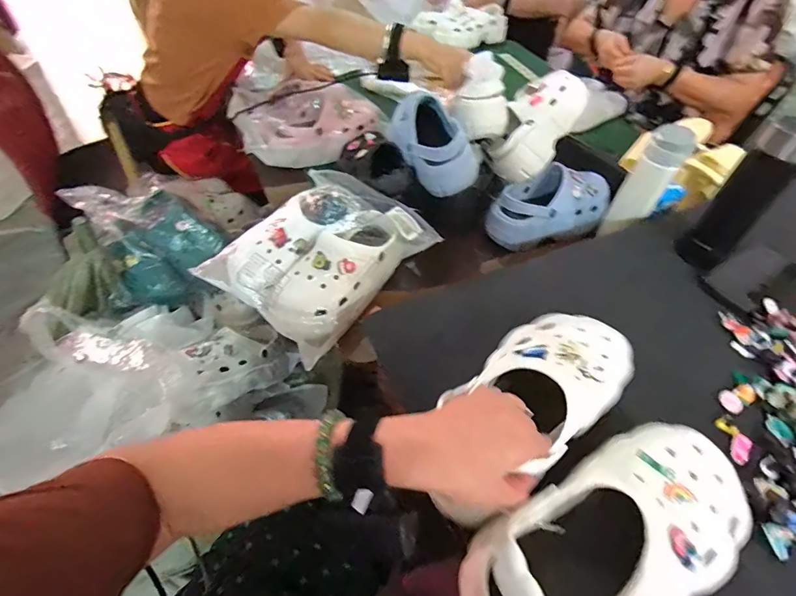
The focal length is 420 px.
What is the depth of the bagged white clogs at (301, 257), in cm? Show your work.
Edges: (275, 331), (404, 205)
Real size ≈ 29.1 cm
Size in pixels = √((404 − 275)² + (331 − 205)²) = 180 px
Distance = focal length × real size ÷ size in pixels = 420 × 29.1 ÷ 180 = 67.9 cm
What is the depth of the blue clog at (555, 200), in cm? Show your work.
Edges: (484, 220), (611, 189)
Real size ≈ 25.0 cm
Size in pixels = √((611 − 484)² + (220 − 189)²) = 131 px
Distance = focal length × real size ÷ size in pixels = 420 × 25.0 ÷ 131 = 80.2 cm
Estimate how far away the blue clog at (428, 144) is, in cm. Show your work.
Edges: (403, 98), (467, 189)
Real size ≈ 20.1 cm
Size in pixels = √((467 − 403)² + (189 − 98)²) = 111 px
Distance = focal length × real size ÷ size in pixels = 420 × 20.1 ÷ 111 = 76.1 cm
